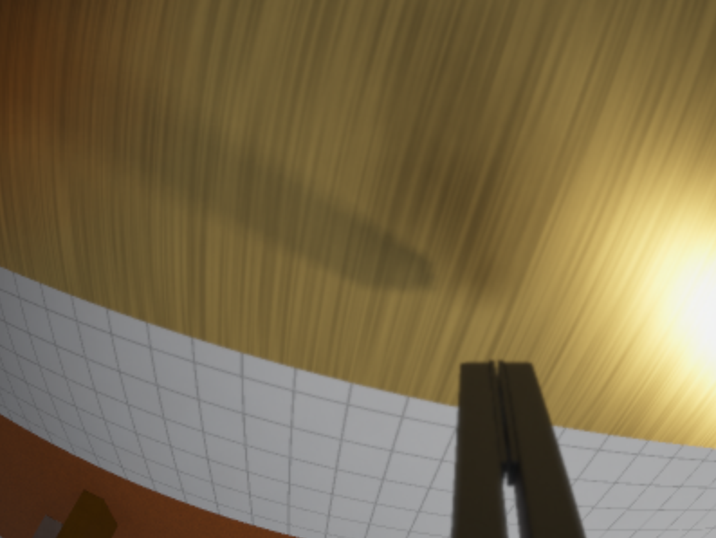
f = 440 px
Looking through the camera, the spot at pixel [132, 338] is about 127 mm away.
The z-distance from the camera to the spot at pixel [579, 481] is 123 mm.
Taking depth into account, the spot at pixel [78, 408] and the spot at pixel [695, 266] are 217 mm apart.
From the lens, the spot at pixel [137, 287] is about 115 mm away.
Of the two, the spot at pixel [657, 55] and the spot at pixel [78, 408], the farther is the spot at pixel [78, 408].
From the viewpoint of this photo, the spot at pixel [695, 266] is 83 mm away.
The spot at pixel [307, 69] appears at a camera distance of 83 mm.
